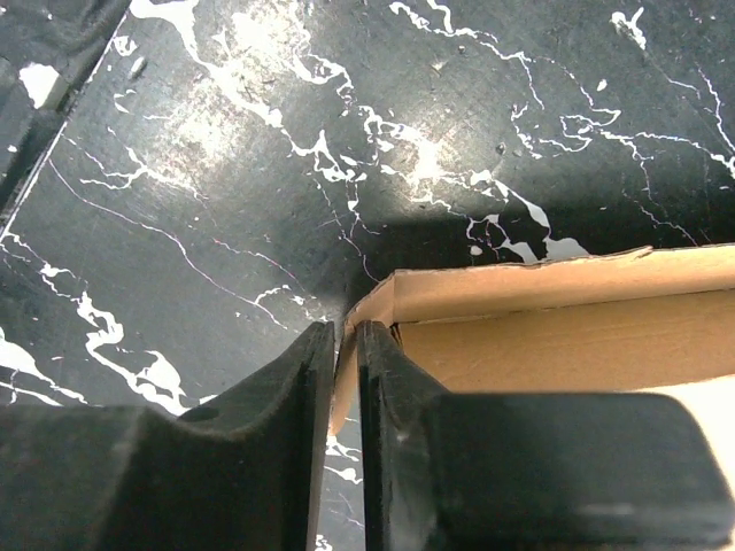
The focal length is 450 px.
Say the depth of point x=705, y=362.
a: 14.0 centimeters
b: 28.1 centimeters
a: 14.0 centimeters
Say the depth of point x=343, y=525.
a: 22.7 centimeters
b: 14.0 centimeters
a: 22.7 centimeters
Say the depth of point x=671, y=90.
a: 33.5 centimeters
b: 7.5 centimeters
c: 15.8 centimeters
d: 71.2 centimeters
c: 15.8 centimeters
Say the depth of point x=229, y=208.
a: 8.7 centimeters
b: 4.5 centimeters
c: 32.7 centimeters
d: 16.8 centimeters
d: 16.8 centimeters
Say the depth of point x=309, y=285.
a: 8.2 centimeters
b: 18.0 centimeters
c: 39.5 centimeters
b: 18.0 centimeters
